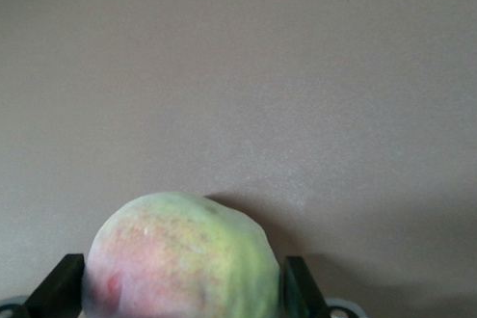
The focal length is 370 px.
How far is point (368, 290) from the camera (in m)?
0.152
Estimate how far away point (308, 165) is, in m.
0.170
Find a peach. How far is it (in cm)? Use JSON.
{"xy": [182, 278], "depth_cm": 11.8}
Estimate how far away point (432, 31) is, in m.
0.156
